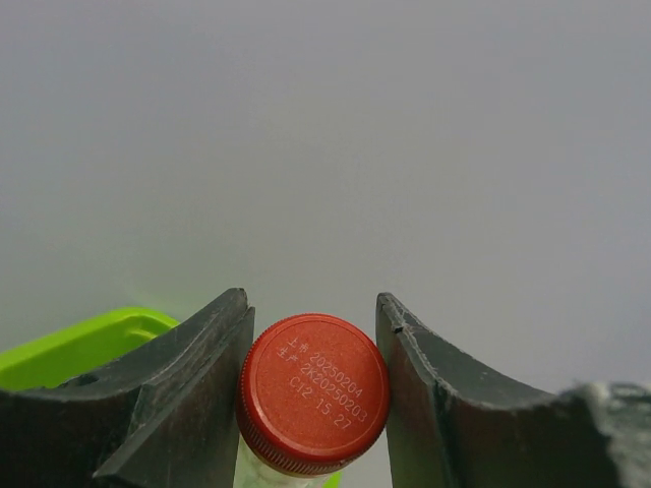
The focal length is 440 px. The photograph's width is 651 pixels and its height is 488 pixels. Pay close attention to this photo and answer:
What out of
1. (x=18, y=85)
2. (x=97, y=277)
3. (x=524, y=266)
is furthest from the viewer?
(x=524, y=266)

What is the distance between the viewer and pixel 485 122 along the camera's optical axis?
52.6 centimetres

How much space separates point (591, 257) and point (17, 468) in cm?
70.8

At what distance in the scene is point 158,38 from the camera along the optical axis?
45.0 cm

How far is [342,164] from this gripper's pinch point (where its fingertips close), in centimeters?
38.8

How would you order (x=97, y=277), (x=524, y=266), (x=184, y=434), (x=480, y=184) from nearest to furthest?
(x=184, y=434) → (x=97, y=277) → (x=480, y=184) → (x=524, y=266)

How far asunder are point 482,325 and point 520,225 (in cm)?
15.3

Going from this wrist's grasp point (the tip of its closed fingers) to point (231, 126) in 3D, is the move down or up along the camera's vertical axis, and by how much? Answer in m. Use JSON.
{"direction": "up", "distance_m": 0.148}

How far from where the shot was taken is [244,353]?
0.428 ft

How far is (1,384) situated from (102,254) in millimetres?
183

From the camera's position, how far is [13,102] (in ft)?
1.473

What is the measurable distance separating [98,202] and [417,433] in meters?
0.506

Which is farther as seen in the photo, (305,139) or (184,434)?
(305,139)

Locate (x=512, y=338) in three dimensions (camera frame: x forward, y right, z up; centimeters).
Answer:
(64.4, 27.6, -13.9)

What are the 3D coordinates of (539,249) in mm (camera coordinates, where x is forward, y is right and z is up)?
(602, 295, -8)

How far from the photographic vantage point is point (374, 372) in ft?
0.345

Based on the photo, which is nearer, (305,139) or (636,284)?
(305,139)

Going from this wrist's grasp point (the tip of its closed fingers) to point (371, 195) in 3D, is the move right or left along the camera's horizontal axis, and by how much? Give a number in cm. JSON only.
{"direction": "right", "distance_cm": 6.1}

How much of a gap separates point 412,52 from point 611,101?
0.879ft

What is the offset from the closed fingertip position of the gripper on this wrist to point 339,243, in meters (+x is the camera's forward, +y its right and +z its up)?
(0.404, 0.022, 0.019)

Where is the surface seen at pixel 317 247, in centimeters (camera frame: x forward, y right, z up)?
(55.0, -0.9, -0.5)

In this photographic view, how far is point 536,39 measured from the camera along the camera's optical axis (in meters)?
0.495

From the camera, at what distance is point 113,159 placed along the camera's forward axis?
480mm

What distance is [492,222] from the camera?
576 millimetres

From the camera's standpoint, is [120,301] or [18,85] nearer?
[18,85]

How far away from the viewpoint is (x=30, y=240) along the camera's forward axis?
492 mm

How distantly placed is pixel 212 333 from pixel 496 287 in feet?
1.889
